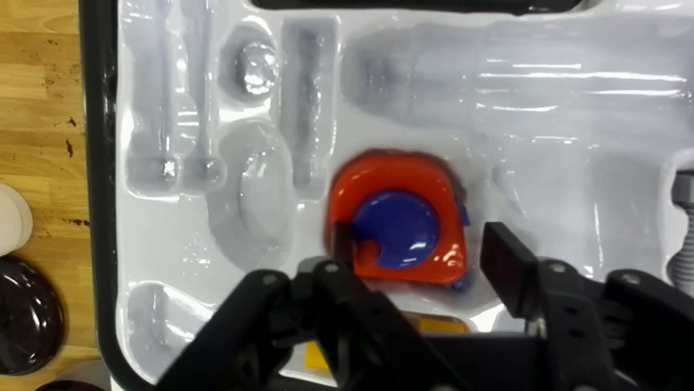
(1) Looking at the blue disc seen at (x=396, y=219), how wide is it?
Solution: 3.4 centimetres
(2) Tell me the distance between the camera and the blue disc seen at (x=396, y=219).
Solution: 15.7 centimetres
